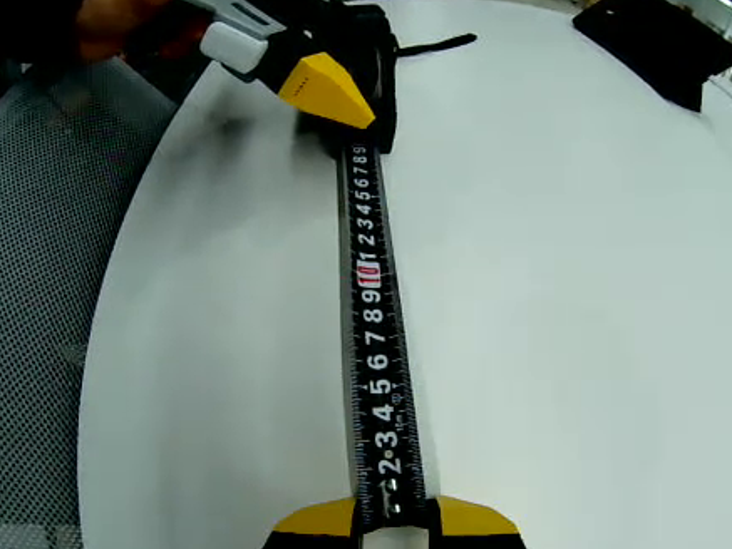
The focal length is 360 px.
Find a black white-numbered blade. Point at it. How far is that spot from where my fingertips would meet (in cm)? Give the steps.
Where the fingertips would meet: pixel (407, 484), depth ~ 12.5 cm
Black white-numbered blade: pixel (391, 499), depth ~ 10.5 cm
Ahead = object depth - fingertip depth = 10.5 - 12.5 = -2.0 cm
Right of the fingertips ~ -0.6 cm
Down from the fingertips ~ -0.4 cm
Straight-line distance = sqrt(ahead**2 + right**2 + down**2) = sqrt((-2.0)**2 + (-0.6)**2 + (-0.4)**2) = 2.1 cm
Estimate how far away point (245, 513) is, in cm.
12.5
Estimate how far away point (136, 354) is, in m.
0.154
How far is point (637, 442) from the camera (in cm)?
13.2
